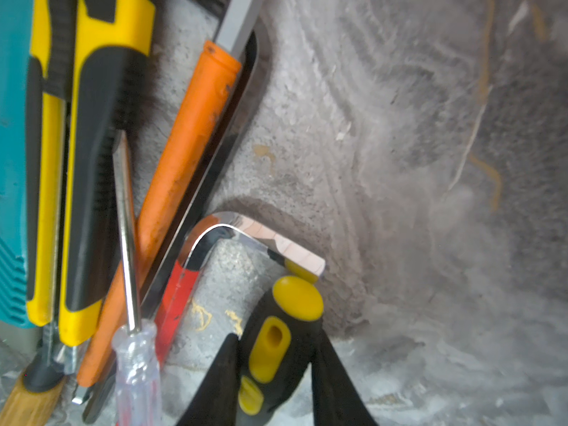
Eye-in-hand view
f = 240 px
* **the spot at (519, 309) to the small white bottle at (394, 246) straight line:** no small white bottle in this image
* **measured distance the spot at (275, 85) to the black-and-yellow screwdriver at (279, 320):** 0.076 meters
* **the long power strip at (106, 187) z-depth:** not found
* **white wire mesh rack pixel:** not in view
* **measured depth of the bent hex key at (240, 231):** 0.088 meters
